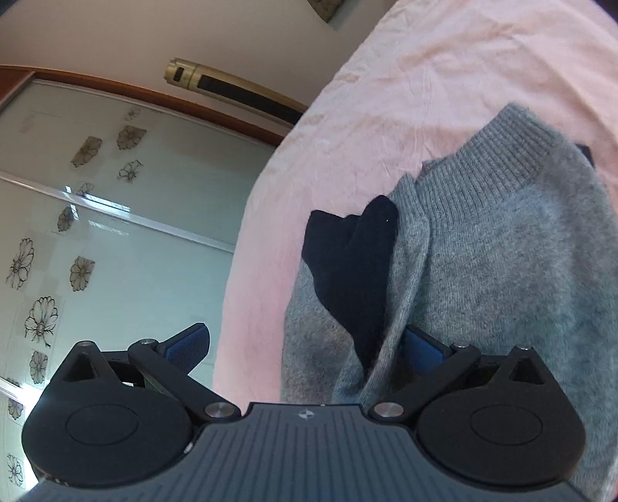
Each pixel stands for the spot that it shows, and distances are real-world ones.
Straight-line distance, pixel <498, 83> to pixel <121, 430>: twenty-seven centimetres.
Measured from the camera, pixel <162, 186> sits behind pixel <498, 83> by ninety-five centimetres.
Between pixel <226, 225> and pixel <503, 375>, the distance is one hundred nineteen centimetres.
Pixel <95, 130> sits one hundred two centimetres from the camera.
